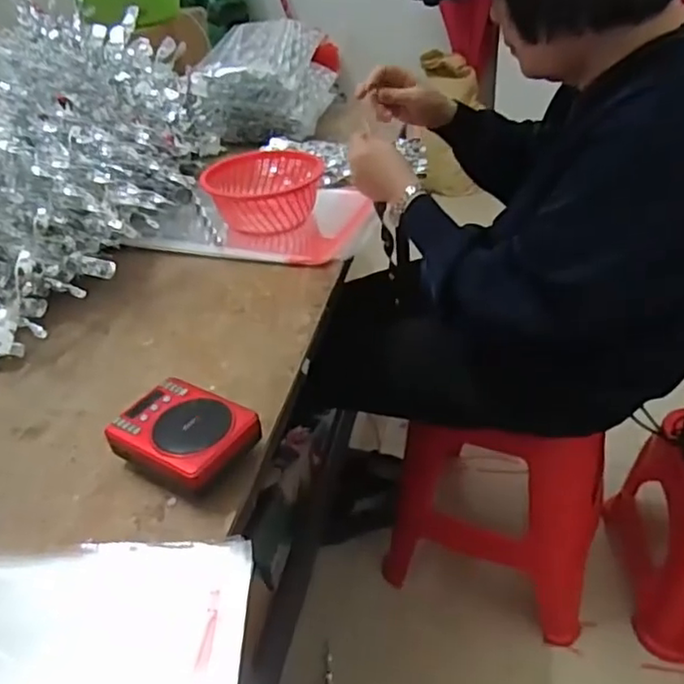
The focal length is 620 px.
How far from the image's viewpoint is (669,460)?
1103 millimetres

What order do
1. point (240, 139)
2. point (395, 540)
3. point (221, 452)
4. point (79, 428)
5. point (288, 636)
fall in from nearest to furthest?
point (221, 452), point (79, 428), point (288, 636), point (395, 540), point (240, 139)

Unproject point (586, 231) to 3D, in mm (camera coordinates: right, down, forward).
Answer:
(281, -127, 716)

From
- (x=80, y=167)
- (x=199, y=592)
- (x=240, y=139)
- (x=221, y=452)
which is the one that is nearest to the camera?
(x=199, y=592)

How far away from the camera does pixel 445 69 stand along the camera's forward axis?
2711mm

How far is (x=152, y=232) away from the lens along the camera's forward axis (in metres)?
1.027

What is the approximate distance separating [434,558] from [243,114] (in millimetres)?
1029

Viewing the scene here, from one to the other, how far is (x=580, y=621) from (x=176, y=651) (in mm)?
978

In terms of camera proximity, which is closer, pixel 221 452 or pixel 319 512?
pixel 221 452

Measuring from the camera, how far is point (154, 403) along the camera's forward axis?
586 millimetres

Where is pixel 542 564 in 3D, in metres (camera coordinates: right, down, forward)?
(0.347, 0.386, 1.082)

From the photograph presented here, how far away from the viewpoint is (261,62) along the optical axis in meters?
1.244

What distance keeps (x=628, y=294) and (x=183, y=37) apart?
5.398 ft

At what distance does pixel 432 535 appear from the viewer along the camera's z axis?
1.172 metres

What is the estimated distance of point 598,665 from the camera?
1.089m

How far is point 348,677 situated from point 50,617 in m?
1.000

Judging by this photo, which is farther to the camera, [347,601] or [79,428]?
[347,601]

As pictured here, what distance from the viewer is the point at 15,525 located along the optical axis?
21.57 inches

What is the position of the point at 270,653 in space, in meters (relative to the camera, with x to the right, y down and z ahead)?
(-0.120, 0.521, 1.044)

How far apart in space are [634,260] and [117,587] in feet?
2.084

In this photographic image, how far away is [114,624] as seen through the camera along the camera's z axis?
1.436 ft

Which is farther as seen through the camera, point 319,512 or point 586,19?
point 319,512

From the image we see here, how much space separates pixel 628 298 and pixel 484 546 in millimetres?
572
